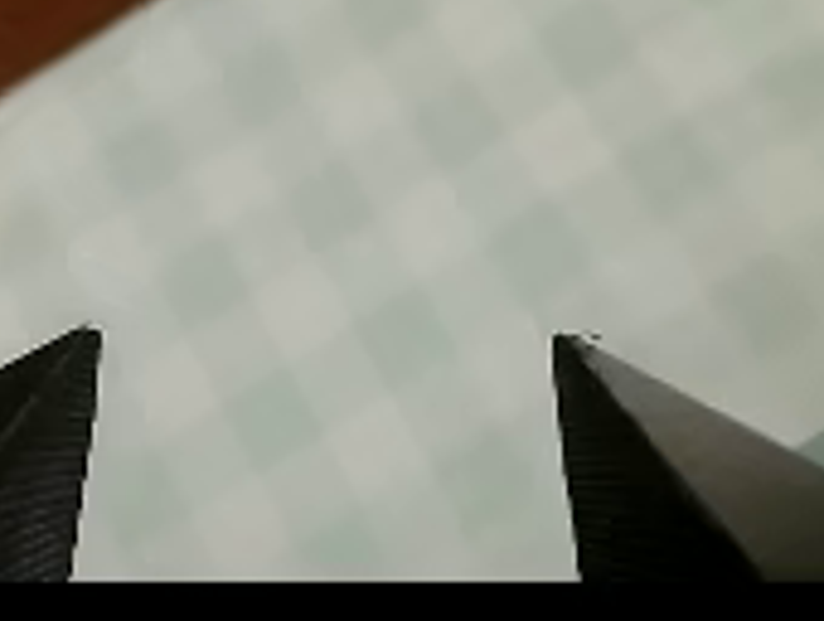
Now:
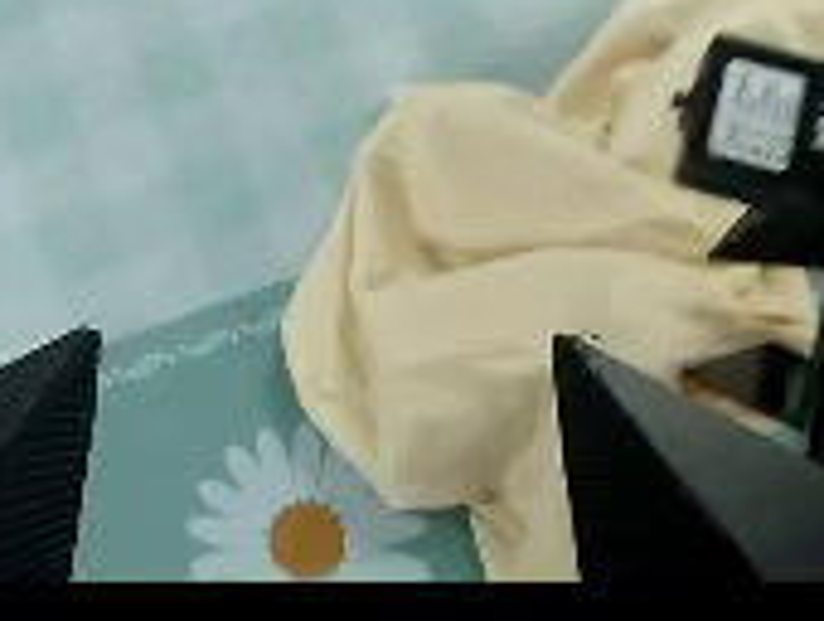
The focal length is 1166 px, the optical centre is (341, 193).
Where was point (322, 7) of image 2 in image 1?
[421, 312]
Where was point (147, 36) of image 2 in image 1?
[240, 382]
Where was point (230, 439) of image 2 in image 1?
out of view
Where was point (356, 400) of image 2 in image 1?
out of view
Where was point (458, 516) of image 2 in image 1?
out of view
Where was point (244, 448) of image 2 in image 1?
out of view
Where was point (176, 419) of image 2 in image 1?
out of view
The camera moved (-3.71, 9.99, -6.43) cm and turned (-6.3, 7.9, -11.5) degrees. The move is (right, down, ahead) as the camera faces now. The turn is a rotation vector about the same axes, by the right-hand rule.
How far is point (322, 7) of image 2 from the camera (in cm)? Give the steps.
Match in image 1: (421, 312)
Lens distortion: small
With the camera's turn undone = (421, 312) rotated by (6.3, -7.9, 11.5) degrees = (248, 181)
Disparity in y = 181 − 7 = 174 px
Pixels from centre = 181 − 193 = -12 px
Depth = (focal length × move down − pixels from centre × move ahead) ÷ disparity = (1166 × 9.99 − (-12) × (-6.43)) ÷ 174 = (11648.34 − 77.16) ÷ 174 = 11571.18 ÷ 174 = 66.5 cm
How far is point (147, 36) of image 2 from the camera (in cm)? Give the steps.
Match in image 1: (240, 382)
Lens distortion: small
With the camera's turn undone = (240, 382) rotated by (6.3, -7.9, 11.5) degrees = (54, 215)
Disparity in y = 215 − 36 = 179 px
Pixels from centre = 215 − 193 = 22 px
Depth = (focal length × move down − pixels from centre × move ahead) ÷ disparity = (1166 × 9.99 − 22 × (-6.43)) ÷ 179 = (11648.34 − (-141.46)) ÷ 179 = 11789.8 ÷ 179 = 65.9 cm
